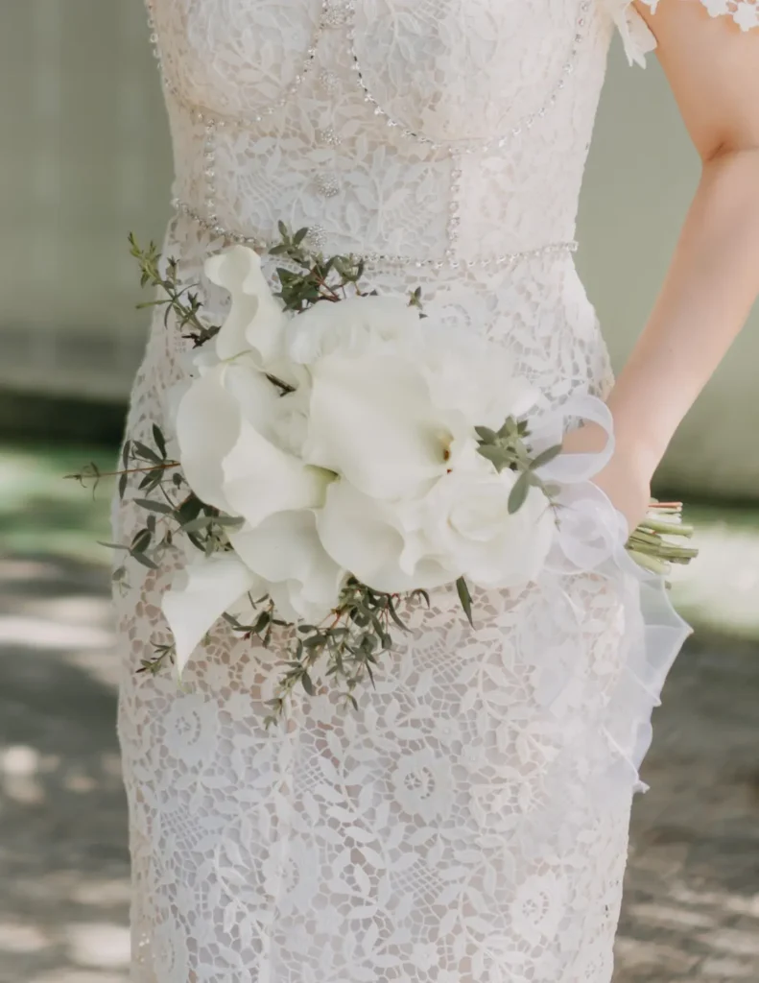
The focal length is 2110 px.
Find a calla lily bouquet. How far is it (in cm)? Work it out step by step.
Position in the image: (336, 466)
Endpoints: (128, 443), (659, 553)
Apparent size = √((659 - 128)² + (553 - 443)²) = 542 px
True size ≈ 32.6 cm
Distance from the camera = focal length · true size / apparent size = 2110 · 32.6 / 542 = 126.9 cm
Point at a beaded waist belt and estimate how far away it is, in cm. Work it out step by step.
Position in the image: (374, 257)
Endpoints: (174, 207), (572, 251)
Apparent size = √((572 - 174)² + (251 - 207)²) = 400 px
True size ≈ 28.7 cm
Distance from the camera = focal length · true size / apparent size = 2110 · 28.7 / 400 = 151.4 cm
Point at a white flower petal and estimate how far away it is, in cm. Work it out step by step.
Position in the image: (374, 425)
Endpoints: (320, 361), (428, 485)
Apparent size = √((428 - 320)² + (485 - 361)²) = 164 px
True size ≈ 9.7 cm
Distance from the camera = focal length · true size / apparent size = 2110 · 9.7 / 164 = 124.8 cm
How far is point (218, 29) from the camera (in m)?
1.452
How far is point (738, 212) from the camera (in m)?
1.519
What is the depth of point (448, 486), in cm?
124.0
